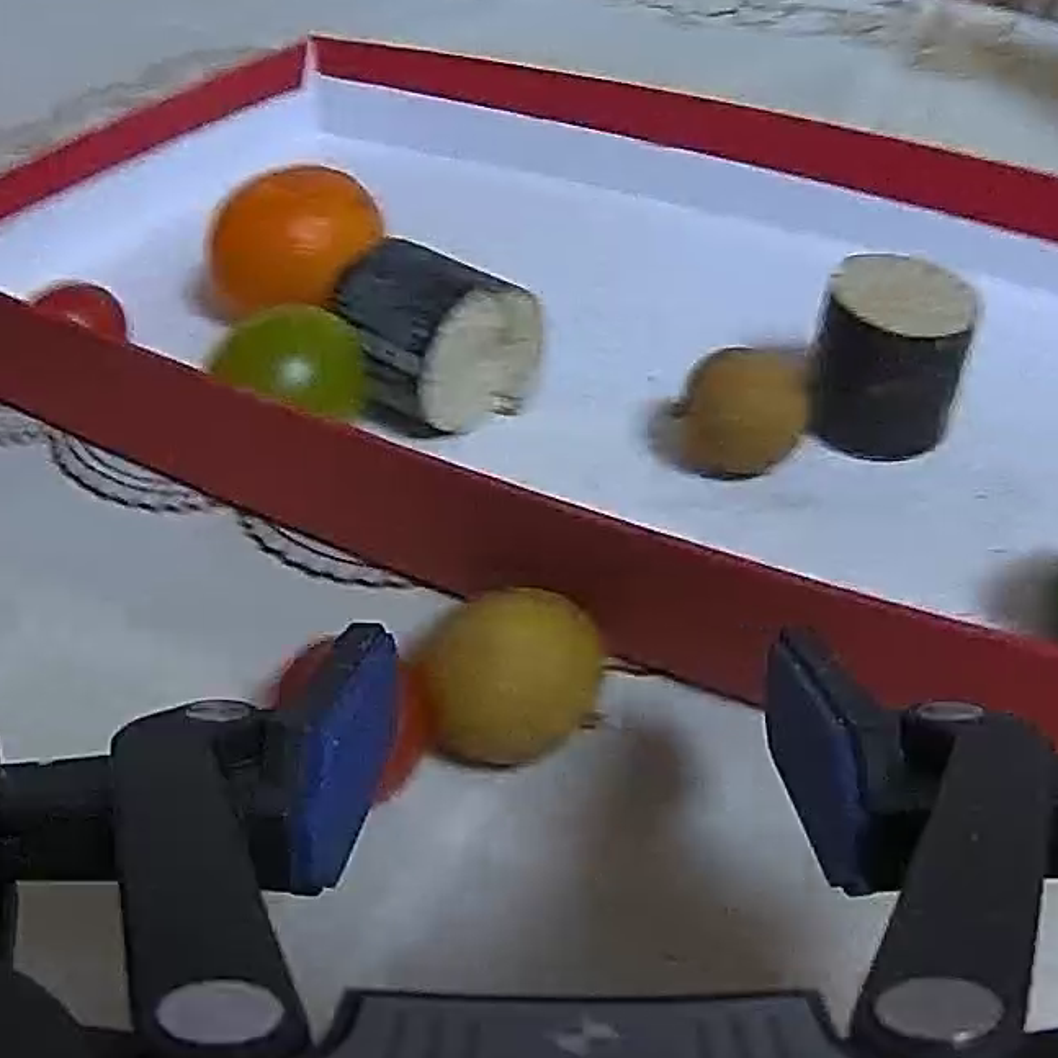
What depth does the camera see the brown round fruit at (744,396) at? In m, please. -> 0.245 meters
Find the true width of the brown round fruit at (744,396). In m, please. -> 0.027 meters
